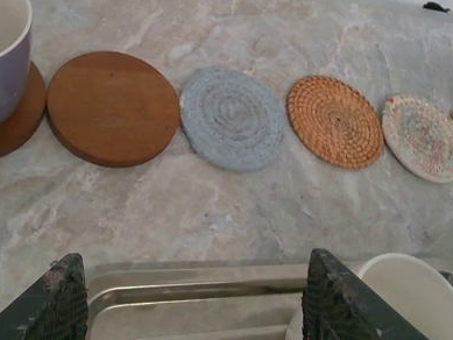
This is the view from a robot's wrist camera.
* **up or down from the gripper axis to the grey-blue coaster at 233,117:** Down
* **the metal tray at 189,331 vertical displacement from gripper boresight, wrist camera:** Down by 19.5 centimeters
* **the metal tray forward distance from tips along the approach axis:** 13.6 centimeters
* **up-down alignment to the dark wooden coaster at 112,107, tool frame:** Down by 9.0 centimeters
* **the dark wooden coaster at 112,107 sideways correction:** Left by 6.5 centimeters
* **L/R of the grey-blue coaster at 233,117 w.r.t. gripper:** Right
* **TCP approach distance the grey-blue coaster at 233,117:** 29.8 centimeters
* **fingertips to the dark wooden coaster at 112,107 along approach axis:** 26.5 centimeters
